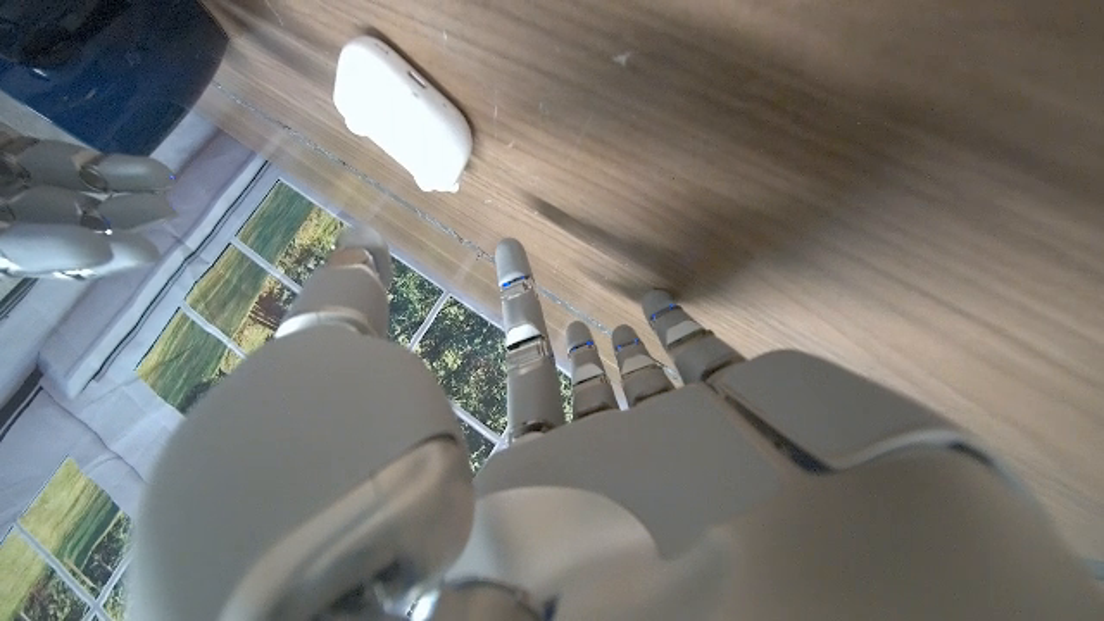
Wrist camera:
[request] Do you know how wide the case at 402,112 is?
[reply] Approximately 1.4 inches
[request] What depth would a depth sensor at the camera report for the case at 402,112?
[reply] Approximately 6.2 inches
